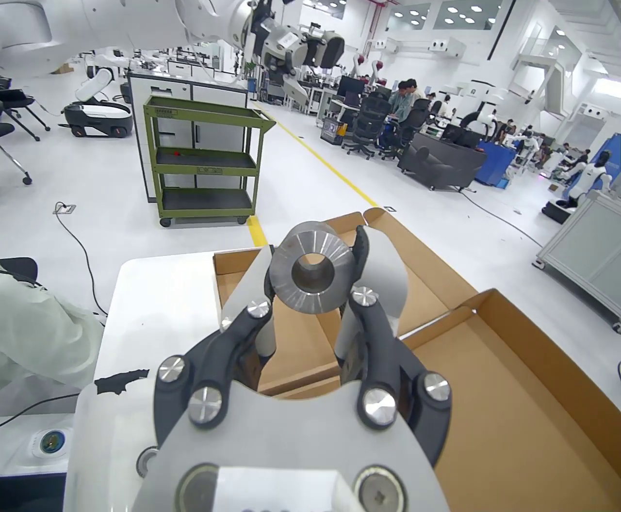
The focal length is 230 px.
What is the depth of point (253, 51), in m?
0.35
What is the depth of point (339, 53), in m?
0.38
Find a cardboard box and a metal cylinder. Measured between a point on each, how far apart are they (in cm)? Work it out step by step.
Cardboard box: pixel (533, 440), depth ≈ 24.6 cm
Metal cylinder: pixel (302, 288), depth ≈ 11.0 cm
Difference in the image plane ≈ 36.2 cm
Depth difference = 24.6 − 11.0 = 13.6 cm
Straight-line distance = √(difference in the image plane² + depth difference²) = √(36.2² + 13.6²) = 38.7 cm
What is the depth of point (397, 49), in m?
5.26
